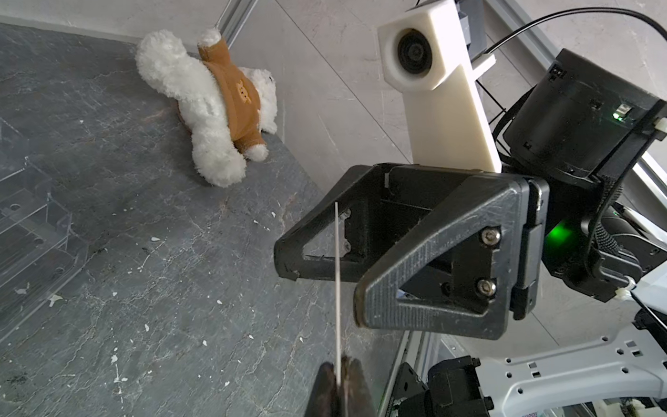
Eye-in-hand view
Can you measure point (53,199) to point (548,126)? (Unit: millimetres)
Best guess: 444 mm.
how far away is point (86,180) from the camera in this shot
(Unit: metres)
About 0.379 m from the camera.
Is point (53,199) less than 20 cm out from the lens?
no
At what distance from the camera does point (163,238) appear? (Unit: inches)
15.8 in.
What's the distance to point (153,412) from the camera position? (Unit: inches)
Approximately 11.7 in.
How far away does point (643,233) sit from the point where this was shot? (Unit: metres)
Looks like 0.224 m.
